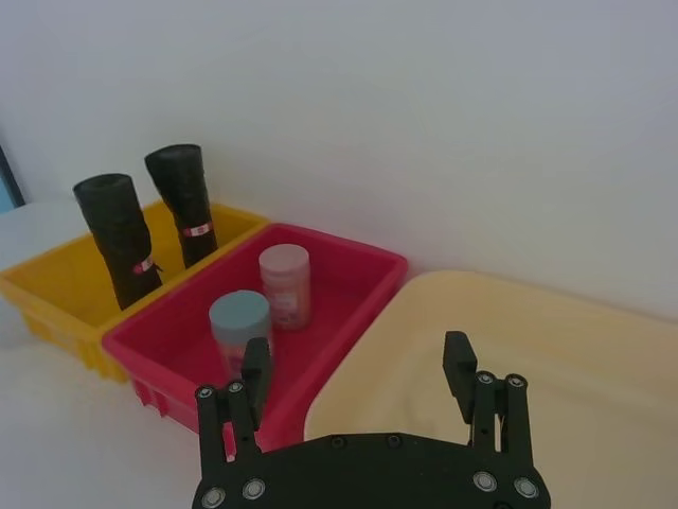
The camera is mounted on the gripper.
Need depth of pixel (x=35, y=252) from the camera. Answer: 57 centimeters
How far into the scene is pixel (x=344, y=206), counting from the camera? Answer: 45 centimeters
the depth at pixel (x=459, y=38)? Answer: 32 centimeters
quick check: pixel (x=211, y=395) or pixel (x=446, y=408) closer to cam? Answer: pixel (x=211, y=395)
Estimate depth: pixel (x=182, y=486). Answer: 30 centimeters
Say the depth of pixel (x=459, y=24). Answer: 32 centimeters
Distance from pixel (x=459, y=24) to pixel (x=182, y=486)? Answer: 40 centimeters
